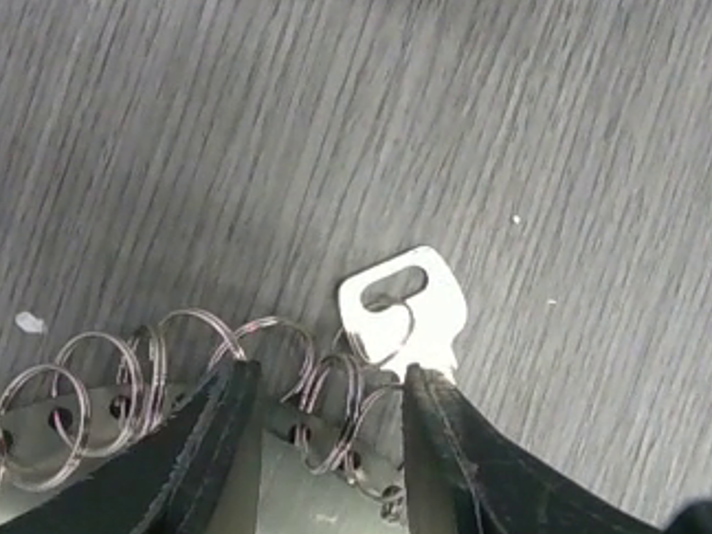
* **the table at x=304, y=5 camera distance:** 0.165 m
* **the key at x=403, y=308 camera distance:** 0.171 m
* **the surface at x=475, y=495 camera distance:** 0.086 m
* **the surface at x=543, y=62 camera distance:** 0.174 m
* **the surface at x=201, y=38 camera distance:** 0.162 m
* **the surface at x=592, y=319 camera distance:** 0.179 m
